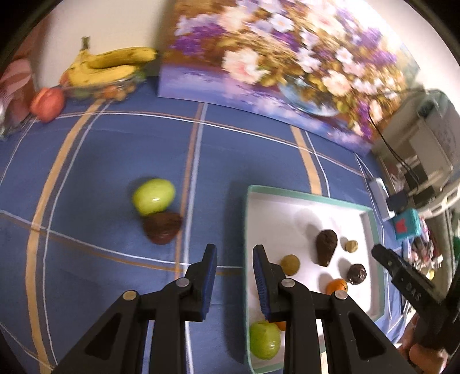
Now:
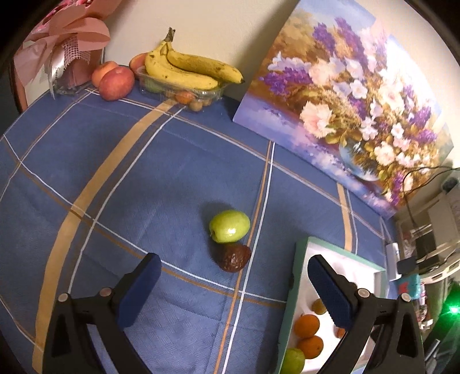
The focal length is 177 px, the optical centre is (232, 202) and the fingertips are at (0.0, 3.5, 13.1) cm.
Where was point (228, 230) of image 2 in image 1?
[150, 201]
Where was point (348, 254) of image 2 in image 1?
[318, 198]
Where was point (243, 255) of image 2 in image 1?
[170, 223]
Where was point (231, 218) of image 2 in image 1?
[152, 188]
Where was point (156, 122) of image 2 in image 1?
[85, 125]
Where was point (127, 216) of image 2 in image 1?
[70, 217]
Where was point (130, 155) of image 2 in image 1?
[66, 163]
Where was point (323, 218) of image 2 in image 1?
[274, 164]
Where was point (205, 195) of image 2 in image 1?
[134, 174]
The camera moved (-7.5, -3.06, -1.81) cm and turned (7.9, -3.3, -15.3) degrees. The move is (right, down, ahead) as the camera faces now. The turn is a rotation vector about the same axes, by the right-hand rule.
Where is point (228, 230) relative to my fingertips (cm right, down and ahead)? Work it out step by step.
Same point in image 1: (150, 201)
Lens distortion: too large to triangulate
Depth ~ 19.5 cm
Right of the camera = (x - centre x) * depth / focal length = (228 - 232) * 19.5 / 177 = -0.4 cm
Down from the camera = (y - centre y) * depth / focal length = (230 - 202) * 19.5 / 177 = 3.1 cm
From the fingertips = (right, down, depth) - fingertips = (-0.4, 3.1, 19.5) - (0.0, 3.5, 13.1) = (-0.4, -0.4, 6.4) cm
Is that point where the fingertips would close? no
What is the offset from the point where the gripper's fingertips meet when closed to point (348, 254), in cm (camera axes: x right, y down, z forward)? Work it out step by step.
Same point in image 1: (318, 198)
Lens distortion: too large to triangulate
Depth ~ 25.9 cm
Right of the camera ~ 20.9 cm
Down from the camera ~ 9.3 cm
From the fingertips = (right, down, depth) - fingertips = (20.9, 9.3, 25.9) - (0.0, 3.5, 13.1) = (20.9, 5.8, 12.8) cm
Is that point where the fingertips would close? no
